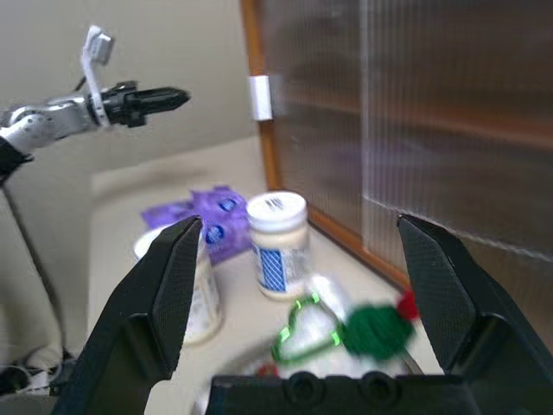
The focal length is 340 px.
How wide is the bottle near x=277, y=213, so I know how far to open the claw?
I'd estimate 0.051 metres.
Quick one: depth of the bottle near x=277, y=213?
Around 0.296 metres.
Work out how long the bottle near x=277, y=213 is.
About 0.102 metres.
